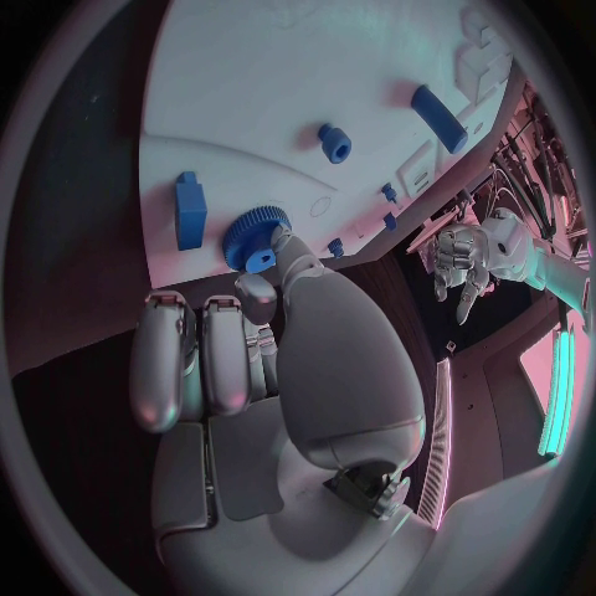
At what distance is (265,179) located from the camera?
94 mm

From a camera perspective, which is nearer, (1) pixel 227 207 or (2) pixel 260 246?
(1) pixel 227 207

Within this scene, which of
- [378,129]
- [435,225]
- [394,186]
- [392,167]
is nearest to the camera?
[378,129]

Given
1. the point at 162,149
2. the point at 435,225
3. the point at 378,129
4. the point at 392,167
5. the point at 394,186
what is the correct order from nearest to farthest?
the point at 162,149 < the point at 378,129 < the point at 392,167 < the point at 394,186 < the point at 435,225

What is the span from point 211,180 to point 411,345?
2068 millimetres

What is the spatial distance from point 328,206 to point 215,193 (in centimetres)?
11.1

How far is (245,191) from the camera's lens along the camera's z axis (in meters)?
0.094

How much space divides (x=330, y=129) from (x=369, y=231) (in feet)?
0.863

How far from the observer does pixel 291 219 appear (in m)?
0.144

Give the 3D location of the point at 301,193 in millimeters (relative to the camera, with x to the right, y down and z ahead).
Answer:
(6, -65, 121)

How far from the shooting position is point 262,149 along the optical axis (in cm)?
6.4

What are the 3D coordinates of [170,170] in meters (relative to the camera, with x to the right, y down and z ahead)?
(-0.058, -0.048, 0.058)

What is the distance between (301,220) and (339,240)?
0.348 ft

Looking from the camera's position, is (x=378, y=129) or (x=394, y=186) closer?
(x=378, y=129)

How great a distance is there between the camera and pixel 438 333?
2.270m

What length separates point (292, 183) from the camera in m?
0.107

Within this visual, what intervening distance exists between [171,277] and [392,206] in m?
0.315

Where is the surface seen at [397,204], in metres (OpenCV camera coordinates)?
(0.156, -0.112, 0.206)

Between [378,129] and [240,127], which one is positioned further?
[378,129]

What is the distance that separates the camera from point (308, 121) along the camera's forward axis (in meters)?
0.061

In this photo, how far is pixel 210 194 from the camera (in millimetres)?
82

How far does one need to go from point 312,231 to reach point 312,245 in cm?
3.2

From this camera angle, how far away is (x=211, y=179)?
7.5 cm
